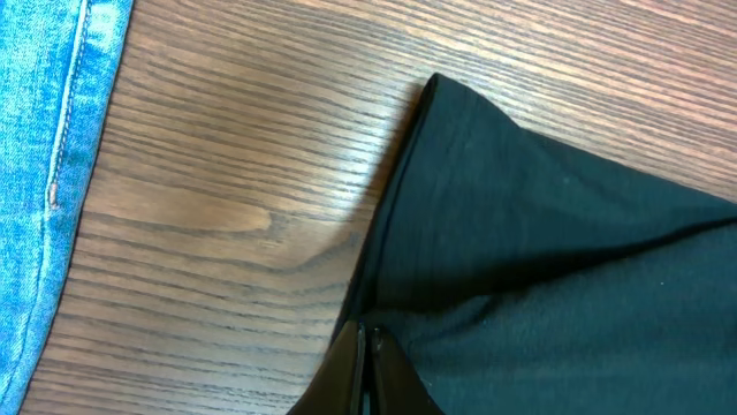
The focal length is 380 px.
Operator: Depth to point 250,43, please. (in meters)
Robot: 0.156 meters.
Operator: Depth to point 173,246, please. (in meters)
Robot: 0.159 meters.
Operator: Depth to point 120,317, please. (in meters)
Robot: 0.158 meters.
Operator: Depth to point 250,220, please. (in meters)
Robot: 0.162 meters.
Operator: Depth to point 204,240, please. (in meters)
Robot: 0.160 meters.
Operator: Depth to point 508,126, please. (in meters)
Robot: 0.169 meters.
